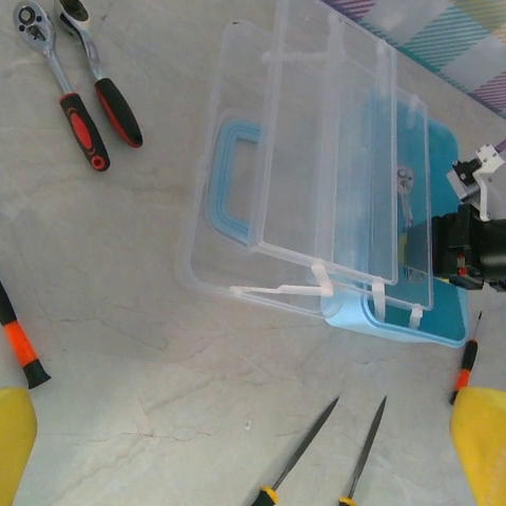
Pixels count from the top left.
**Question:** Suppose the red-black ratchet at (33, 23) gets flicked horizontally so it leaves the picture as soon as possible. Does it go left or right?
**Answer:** Left.

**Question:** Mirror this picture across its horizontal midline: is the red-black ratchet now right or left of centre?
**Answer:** Left.

